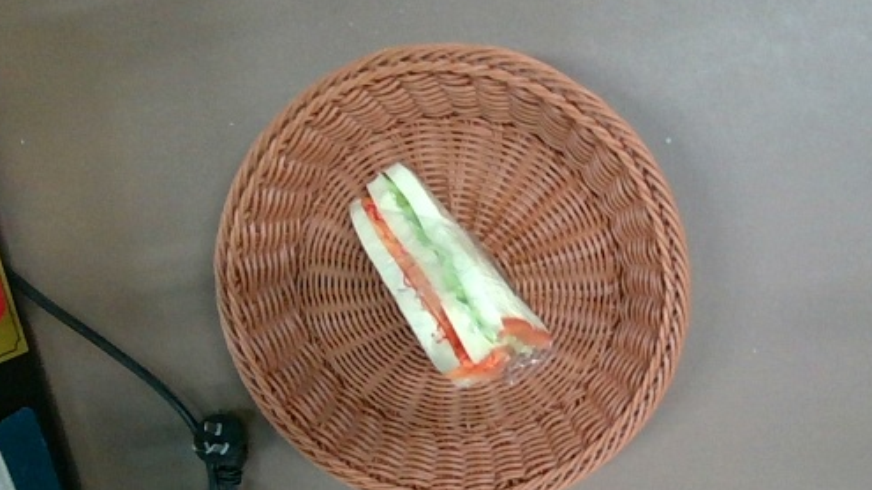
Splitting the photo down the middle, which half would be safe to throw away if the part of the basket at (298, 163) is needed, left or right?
right

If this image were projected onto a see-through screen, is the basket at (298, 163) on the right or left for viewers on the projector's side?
left

